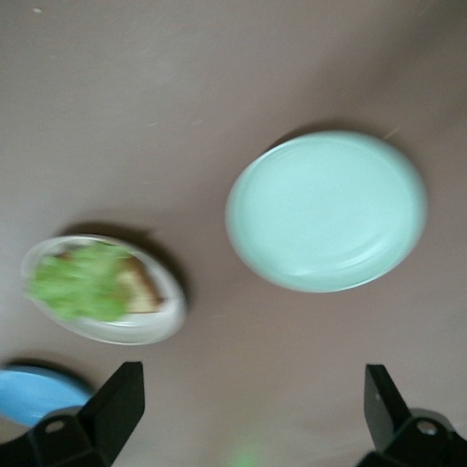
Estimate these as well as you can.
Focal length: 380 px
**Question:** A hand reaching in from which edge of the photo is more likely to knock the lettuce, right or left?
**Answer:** Left.

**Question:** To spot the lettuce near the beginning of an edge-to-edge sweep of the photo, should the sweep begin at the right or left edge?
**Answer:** Left.

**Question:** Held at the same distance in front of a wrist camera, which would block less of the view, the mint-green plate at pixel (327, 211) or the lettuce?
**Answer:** The lettuce.

